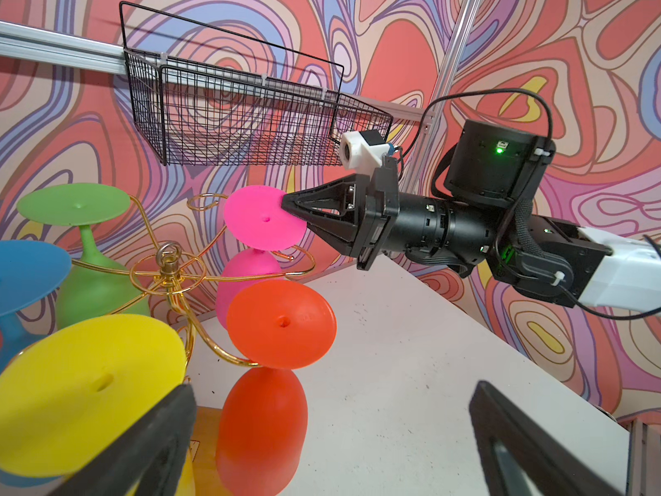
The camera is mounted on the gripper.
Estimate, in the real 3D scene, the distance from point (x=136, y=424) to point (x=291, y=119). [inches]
about 23.0 inches
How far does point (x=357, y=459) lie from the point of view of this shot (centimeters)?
about 45.1 centimeters
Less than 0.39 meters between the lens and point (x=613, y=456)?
no
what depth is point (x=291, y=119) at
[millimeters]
about 578 millimeters
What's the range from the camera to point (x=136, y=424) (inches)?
about 2.9 inches
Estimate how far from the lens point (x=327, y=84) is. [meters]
about 0.592 meters
